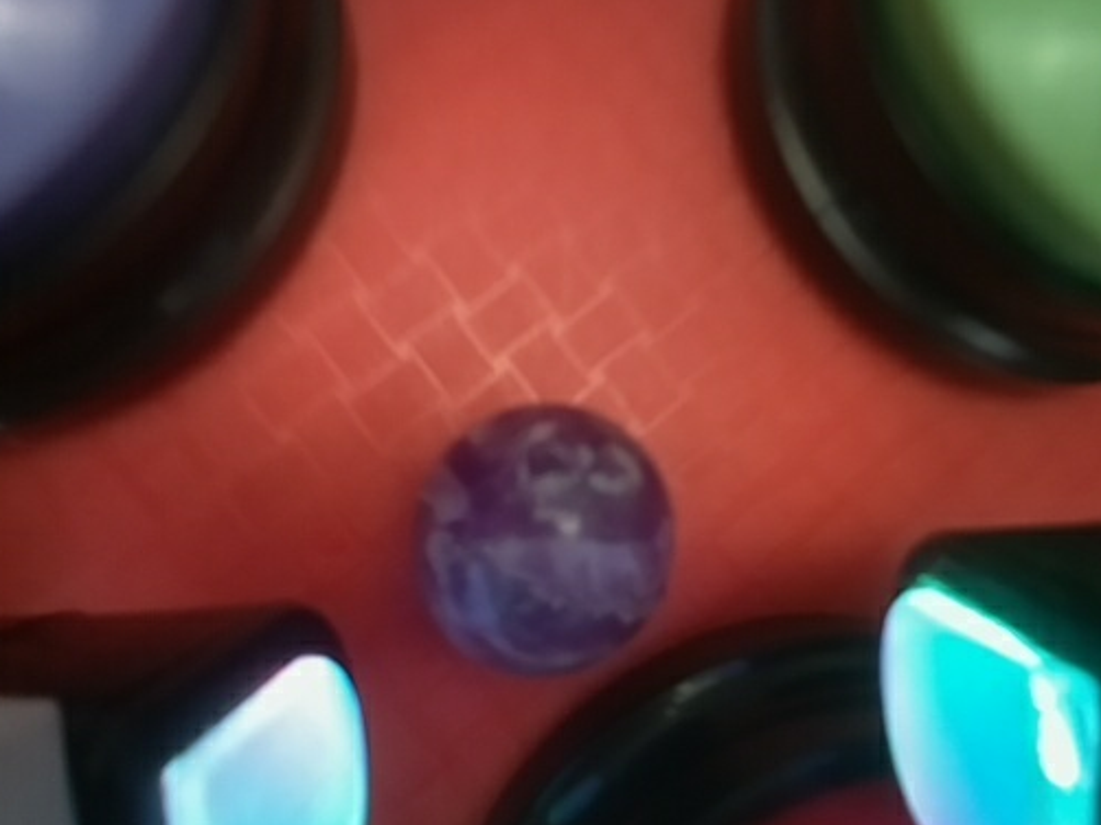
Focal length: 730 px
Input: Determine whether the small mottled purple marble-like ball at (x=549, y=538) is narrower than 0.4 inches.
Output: no
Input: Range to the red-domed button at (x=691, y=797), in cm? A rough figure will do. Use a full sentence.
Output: From the viewpoint of this photo, the red-domed button at (x=691, y=797) is 7 centimetres away.
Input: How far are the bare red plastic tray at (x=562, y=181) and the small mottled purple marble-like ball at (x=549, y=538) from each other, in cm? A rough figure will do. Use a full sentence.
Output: The small mottled purple marble-like ball at (x=549, y=538) lies at a distance from the bare red plastic tray at (x=562, y=181) of about 5 centimetres.
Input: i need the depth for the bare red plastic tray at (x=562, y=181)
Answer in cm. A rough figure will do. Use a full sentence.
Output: From the lens, the bare red plastic tray at (x=562, y=181) is about 9 centimetres away.
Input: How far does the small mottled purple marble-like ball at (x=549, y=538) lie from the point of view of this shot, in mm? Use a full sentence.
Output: From the viewpoint of this photo, the small mottled purple marble-like ball at (x=549, y=538) is 62 millimetres away.
